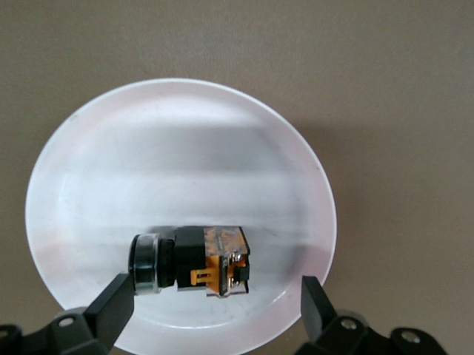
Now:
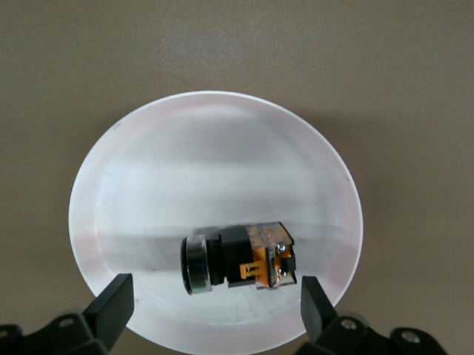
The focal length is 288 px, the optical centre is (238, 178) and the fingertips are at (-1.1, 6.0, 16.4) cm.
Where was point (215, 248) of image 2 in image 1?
[168, 250]
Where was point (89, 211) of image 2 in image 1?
[50, 210]
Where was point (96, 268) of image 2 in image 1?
[59, 270]
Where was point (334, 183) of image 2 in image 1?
[307, 183]
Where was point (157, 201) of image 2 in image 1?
[123, 199]
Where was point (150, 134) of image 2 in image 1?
[112, 128]
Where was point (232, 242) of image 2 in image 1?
[186, 245]
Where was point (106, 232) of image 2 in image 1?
[69, 232]
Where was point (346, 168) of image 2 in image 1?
[322, 171]
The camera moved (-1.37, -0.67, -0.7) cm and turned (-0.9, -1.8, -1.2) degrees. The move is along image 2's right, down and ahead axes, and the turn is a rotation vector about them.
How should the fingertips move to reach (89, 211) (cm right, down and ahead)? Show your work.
Match in image 1: (50, 210)
Lens distortion: small
Corrected for the turn = (50, 210) rotated by (0.9, 1.8, 1.2) degrees = (62, 201)
Shift in x = 62 - 89 = -27 px
Pixels from centre = 62 - 238 = -176 px
Depth = (focal length * move right - pixels from centre * move ahead) / shift = (288 * (-1.37) - (-176) * (-0.7)) / (-27) = (-394.56 - 123.2) / (-27) = -517.76 / (-27) = 19.2 cm
Right of the camera: about -10.1 cm
Down from the camera: about 2.2 cm
Offset = (right, down, depth) - fingertips = (-10.1, 2.2, 19.2) - (-1.1, 6.0, 16.4) = (-9.0, -3.8, 2.8) cm
Between the fingers? no
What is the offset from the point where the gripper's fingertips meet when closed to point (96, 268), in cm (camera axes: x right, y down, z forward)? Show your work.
Match in image 1: (59, 270)
Lens distortion: small
Corrected for the turn = (59, 270) rotated by (0.9, 1.8, 1.2) degrees = (70, 260)
Shift in x = 70 - 96 = -26 px
Pixels from centre = 70 - 238 = -168 px
Depth = (focal length * move right - pixels from centre * move ahead) / shift = (288 * (-1.37) - (-168) * (-0.7)) / (-26) = (-394.56 - 117.6) / (-26) = -512.16 / (-26) = 19.7 cm
Right of the camera = (x - centre x) * depth / focal length = (96 - 238) * 19.7 / 288 = -9.7 cm
Down from the camera = (y - centre y) * depth / focal length = (268 - 178) * 19.7 / 288 = 6.2 cm
Offset = (right, down, depth) - fingertips = (-9.7, 6.2, 19.7) - (-1.1, 6.0, 16.4) = (-8.6, 0.2, 3.3) cm
Between the fingers? no
